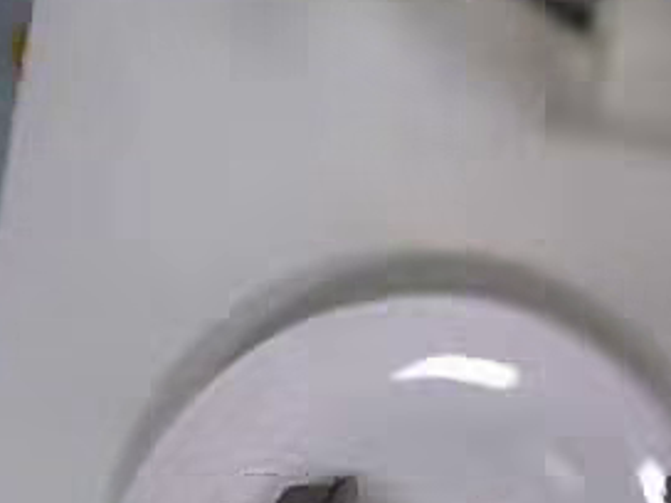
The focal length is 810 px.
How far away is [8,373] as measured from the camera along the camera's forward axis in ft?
1.380

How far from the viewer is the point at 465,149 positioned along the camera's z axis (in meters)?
0.428

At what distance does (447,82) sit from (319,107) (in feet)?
0.226

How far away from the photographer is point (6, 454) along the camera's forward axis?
41.6 cm

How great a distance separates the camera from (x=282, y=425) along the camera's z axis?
41.0 centimetres

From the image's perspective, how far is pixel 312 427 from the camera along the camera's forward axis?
0.411 metres

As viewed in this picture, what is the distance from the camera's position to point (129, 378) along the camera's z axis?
0.420 m

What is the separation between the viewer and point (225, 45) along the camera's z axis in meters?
0.436

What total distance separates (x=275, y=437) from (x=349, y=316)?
0.071 m

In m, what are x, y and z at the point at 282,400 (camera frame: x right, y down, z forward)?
(-0.025, 0.075, 0.409)

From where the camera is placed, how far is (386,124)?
0.430m

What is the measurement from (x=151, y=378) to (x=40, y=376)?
0.171 feet

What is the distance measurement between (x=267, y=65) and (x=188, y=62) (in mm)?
39

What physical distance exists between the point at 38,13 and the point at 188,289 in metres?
0.157

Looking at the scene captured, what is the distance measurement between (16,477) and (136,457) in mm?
56

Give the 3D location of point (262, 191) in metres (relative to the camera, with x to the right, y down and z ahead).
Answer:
(-0.035, -0.030, 0.428)

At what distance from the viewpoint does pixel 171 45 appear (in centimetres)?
43.7

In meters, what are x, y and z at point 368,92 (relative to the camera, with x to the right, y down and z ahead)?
(0.019, -0.083, 0.432)
